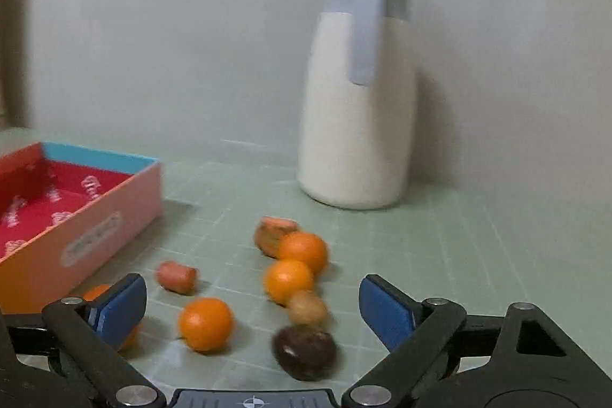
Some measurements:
**How wide is the tangerine at pixel x=205, y=322, so I know how far to open the claw in millimeters?**
32

**how far is the white jug at pixel x=362, y=30 from the box at pixel x=30, y=221 in real life
Answer in millimeters.**
364

**Which one is closer up, the tangerine at pixel x=205, y=322 or the white jug?**
tangerine

